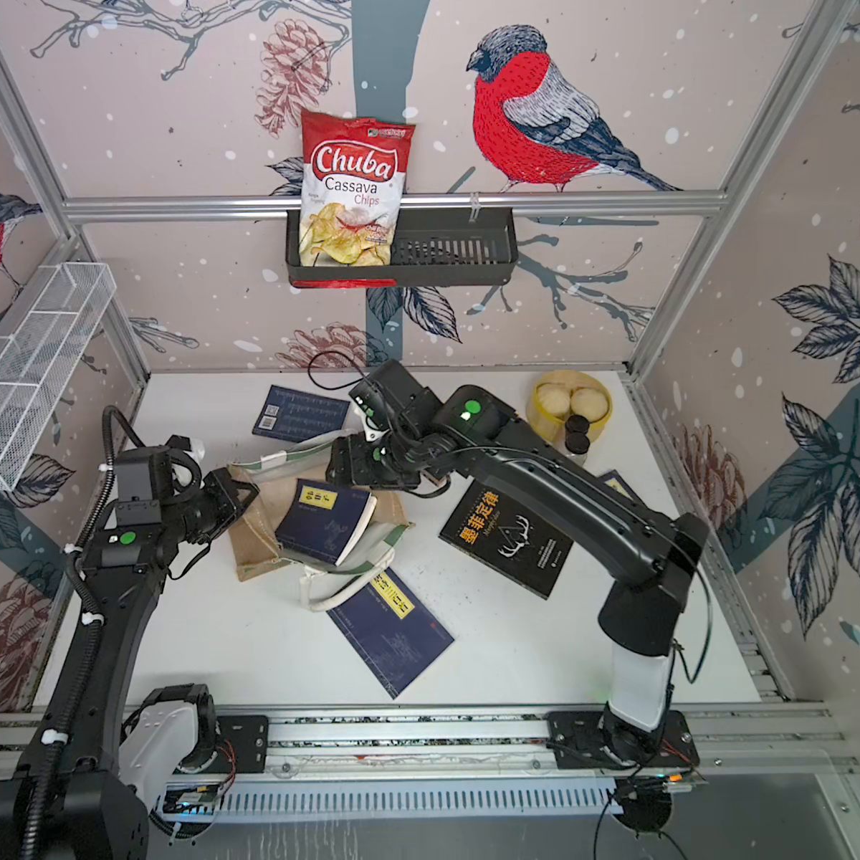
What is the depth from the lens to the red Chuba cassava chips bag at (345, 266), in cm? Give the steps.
Edge pixels: (302, 265), (388, 266)
True size ≈ 15.0 cm
Size in pixels = sqrt((388 - 302)^2 + (266 - 265)^2) = 86 px
Focal length ≈ 520 px
Distance from the camera = focal length * true size / size in pixels = 520 * 15.0 / 86 = 90.7 cm
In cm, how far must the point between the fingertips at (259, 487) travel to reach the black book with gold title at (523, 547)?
47.7
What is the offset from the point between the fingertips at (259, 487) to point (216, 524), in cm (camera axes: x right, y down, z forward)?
-3.9, 3.5, -9.4
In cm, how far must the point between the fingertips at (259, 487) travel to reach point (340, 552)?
16.6
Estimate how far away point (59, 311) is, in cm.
89.9
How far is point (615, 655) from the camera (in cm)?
57.3
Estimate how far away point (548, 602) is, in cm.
88.2
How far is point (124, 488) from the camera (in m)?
0.591
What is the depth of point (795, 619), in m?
0.822
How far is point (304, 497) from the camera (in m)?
0.961
